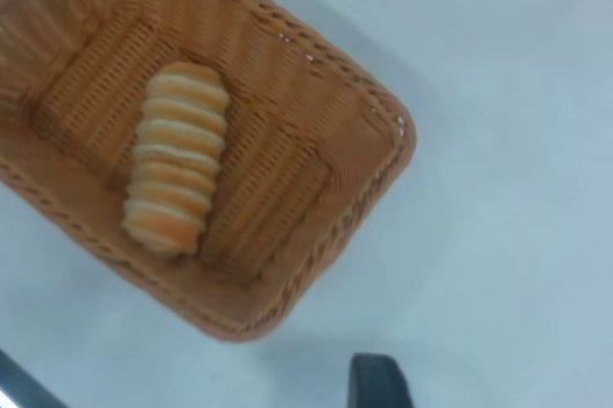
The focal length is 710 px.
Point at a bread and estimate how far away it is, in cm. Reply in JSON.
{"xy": [182, 129], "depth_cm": 50.2}
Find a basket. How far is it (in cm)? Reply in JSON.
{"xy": [34, 81], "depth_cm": 55.2}
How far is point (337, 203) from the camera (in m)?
0.502
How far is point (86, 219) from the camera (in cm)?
47.6
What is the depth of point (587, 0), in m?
0.575
